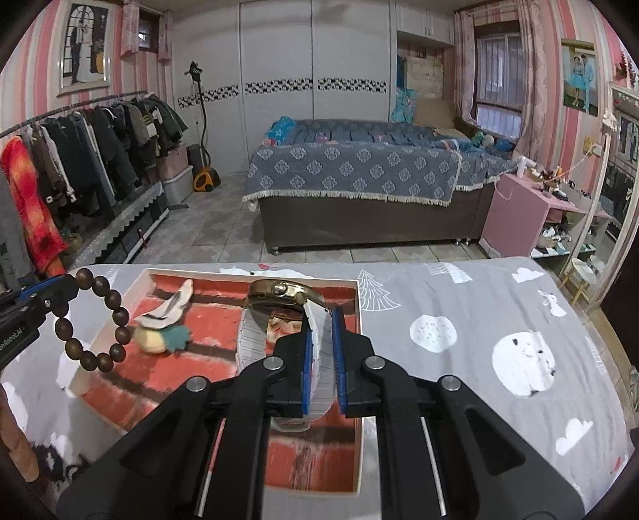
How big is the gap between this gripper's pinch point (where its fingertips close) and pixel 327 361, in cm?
2.9

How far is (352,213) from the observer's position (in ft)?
4.917

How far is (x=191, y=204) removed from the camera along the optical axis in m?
2.487

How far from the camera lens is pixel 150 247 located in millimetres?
1793

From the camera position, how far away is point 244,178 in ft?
9.977

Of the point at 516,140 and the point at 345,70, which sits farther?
the point at 345,70

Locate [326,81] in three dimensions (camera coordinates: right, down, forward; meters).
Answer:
(0.092, -2.204, 2.603)

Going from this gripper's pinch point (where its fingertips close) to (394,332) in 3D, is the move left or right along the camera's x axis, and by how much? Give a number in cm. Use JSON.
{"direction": "right", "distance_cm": 8.7}

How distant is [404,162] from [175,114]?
7.154ft

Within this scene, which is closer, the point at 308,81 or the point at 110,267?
the point at 110,267

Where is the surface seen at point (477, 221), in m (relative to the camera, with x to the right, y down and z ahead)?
(1.201, -0.246, 1.583)

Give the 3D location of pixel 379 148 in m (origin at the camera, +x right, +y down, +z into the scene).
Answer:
(0.343, -0.603, 1.286)

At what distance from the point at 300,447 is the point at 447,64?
4053 millimetres

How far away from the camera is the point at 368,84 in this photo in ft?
8.595

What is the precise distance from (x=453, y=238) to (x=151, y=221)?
103.70 inches

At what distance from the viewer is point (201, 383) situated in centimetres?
6.5

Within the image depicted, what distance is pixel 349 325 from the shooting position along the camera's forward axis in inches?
11.10

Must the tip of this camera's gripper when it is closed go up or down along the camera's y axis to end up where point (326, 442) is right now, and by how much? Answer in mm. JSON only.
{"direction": "down", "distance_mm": 129}

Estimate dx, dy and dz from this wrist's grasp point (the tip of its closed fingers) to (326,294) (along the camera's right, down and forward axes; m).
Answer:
(0.008, 0.014, 0.183)

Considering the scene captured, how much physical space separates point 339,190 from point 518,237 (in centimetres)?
124.6

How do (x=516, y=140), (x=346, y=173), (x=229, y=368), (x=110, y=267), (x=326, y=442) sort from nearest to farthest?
1. (x=326, y=442)
2. (x=229, y=368)
3. (x=110, y=267)
4. (x=346, y=173)
5. (x=516, y=140)

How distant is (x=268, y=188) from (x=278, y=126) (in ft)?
4.790

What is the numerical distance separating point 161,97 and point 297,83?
72.81 inches

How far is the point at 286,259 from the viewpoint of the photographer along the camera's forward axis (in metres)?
1.633

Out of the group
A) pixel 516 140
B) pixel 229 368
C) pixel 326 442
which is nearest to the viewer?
pixel 326 442

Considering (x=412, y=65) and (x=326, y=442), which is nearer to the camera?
(x=326, y=442)

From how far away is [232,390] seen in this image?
0.212 ft
